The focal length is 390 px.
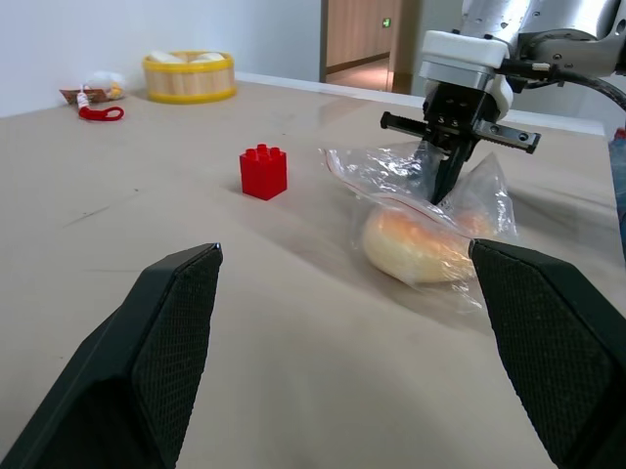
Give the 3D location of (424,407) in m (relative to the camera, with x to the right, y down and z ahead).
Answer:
(0.049, 0.079, 0.170)

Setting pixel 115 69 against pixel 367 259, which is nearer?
pixel 367 259

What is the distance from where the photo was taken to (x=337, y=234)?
29.9 cm

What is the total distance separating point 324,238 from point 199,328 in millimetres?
215

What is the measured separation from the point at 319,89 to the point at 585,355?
77.3 centimetres

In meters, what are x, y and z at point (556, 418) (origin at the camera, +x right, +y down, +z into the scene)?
(0.043, 0.033, 0.067)

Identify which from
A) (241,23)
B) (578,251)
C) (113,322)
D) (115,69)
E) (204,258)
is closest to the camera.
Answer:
(113,322)

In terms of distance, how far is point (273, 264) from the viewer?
26.4 centimetres

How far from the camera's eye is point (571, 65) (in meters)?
0.256

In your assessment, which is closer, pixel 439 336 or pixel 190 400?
pixel 190 400

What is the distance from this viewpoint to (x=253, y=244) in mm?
285

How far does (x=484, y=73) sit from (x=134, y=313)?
0.850 feet

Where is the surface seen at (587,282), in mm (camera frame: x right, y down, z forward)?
(51, 9, 71)

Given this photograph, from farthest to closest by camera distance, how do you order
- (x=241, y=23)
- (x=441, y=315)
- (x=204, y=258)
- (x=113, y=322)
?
(x=241, y=23), (x=441, y=315), (x=204, y=258), (x=113, y=322)

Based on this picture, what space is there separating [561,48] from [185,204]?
0.305 m

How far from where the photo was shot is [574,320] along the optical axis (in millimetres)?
64

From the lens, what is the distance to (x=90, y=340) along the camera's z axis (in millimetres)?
62

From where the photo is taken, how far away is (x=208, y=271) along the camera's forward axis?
9.0 centimetres

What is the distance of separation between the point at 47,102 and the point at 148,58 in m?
0.179

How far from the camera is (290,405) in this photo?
17.0 cm

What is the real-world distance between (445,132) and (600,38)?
0.352ft

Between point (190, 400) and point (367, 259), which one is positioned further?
point (367, 259)

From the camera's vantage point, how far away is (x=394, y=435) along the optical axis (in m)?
0.159
